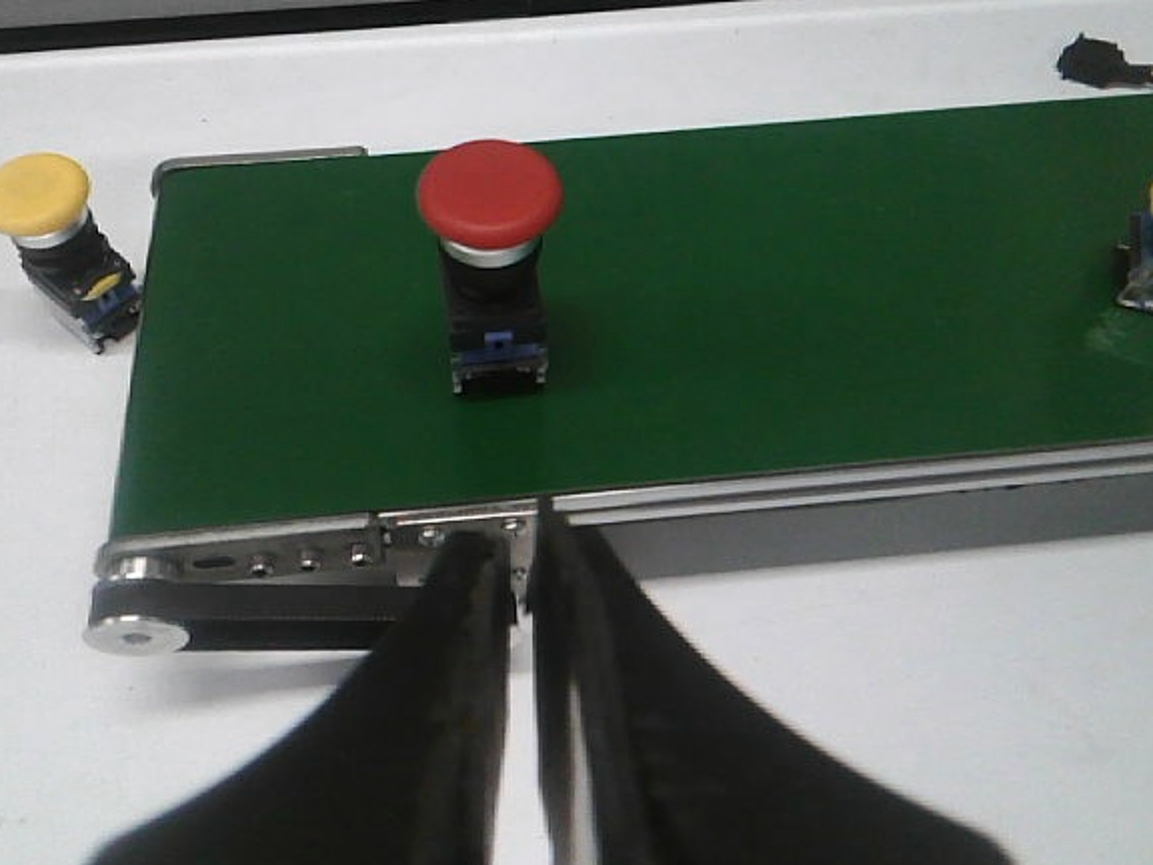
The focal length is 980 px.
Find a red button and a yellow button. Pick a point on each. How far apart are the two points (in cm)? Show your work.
Red button: at (491, 193), depth ≈ 25.4 cm
Yellow button: at (33, 197), depth ≈ 35.2 cm
Difference in the image plane ≈ 16.6 cm
Depth difference = 35.2 - 25.4 = 9.8 cm
Distance = sqrt(difference in the image plane^2 + depth difference^2) = sqrt(16.6^2 + 9.8^2) = 19.3 cm
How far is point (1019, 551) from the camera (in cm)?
35.3
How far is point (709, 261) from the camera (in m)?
0.344
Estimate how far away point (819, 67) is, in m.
0.505
